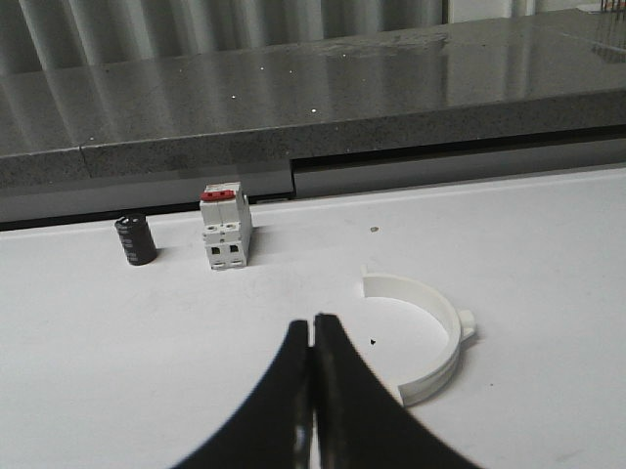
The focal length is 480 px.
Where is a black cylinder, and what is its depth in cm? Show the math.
Pixel: (131, 227)
Edge pixels: (127, 214), (145, 263)
Span in pixels = sqrt((145 - 127)^2 + (263 - 214)^2) = 52 px
Actual span: about 5.3 cm
Distance = focal length * actual span / span in pixels = 480 * 5.3 / 52 = 48.9 cm
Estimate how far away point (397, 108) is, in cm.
53.6
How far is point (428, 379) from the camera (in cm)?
30.5
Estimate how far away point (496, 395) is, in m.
0.310
